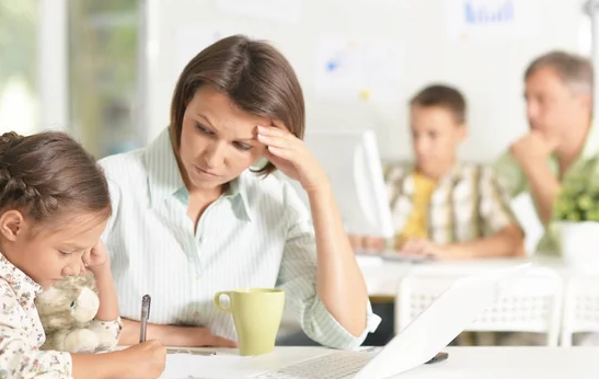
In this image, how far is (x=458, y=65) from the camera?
140 inches

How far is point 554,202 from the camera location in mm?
3346

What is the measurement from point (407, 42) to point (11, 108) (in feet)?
6.98

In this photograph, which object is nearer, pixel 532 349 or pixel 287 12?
pixel 532 349

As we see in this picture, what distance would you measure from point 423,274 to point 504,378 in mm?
1221

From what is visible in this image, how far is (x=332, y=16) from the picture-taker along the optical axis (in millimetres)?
3640

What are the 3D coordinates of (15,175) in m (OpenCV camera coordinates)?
(-0.37, -0.02, 1.22)

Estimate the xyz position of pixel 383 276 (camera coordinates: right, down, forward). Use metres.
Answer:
(0.23, 0.24, 2.60)

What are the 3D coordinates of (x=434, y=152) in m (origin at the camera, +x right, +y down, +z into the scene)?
(0.49, -0.13, 3.39)

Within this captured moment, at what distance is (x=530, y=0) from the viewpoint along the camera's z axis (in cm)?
352

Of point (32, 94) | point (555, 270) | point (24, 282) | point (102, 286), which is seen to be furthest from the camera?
point (32, 94)

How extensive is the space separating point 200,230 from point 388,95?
2115 millimetres

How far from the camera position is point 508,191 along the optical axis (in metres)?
3.39

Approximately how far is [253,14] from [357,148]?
127 centimetres

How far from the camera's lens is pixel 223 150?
4.94ft

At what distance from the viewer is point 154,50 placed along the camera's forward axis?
370 centimetres

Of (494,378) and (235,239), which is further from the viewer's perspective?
(235,239)

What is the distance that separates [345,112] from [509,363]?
2361 mm

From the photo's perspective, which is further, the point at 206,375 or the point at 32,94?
the point at 32,94

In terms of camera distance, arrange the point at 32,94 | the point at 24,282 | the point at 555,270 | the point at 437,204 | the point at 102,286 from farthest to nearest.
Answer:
the point at 32,94
the point at 437,204
the point at 555,270
the point at 102,286
the point at 24,282

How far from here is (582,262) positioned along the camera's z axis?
2.85 metres

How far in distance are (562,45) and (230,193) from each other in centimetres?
224

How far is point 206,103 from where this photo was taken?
59.8 inches
